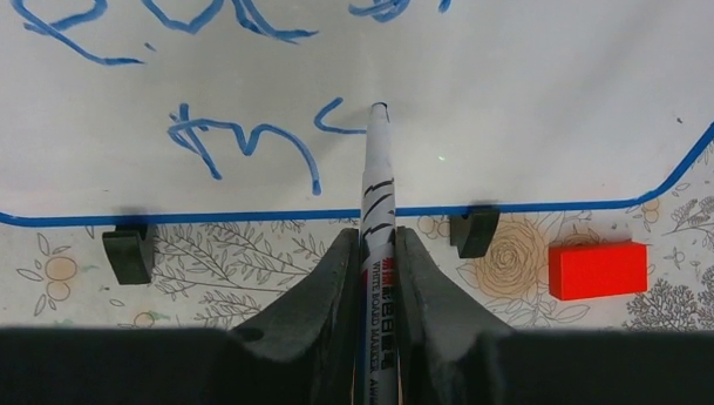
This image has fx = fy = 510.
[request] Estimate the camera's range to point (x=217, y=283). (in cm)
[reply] 24.3
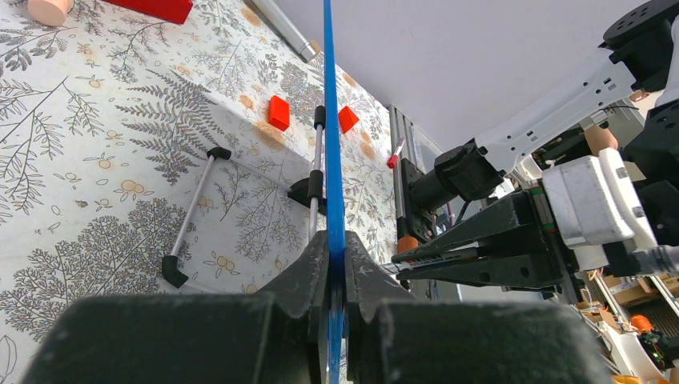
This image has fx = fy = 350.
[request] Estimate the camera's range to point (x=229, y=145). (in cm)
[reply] 37.9
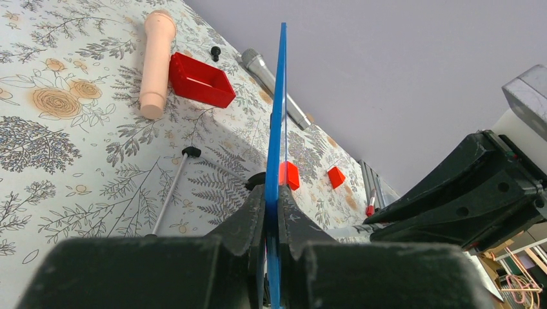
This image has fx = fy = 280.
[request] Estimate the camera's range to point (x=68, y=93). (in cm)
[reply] 28.6
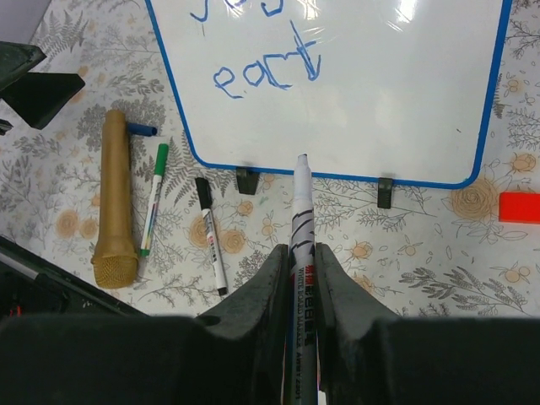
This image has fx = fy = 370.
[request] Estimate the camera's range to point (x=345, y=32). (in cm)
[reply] 28.4
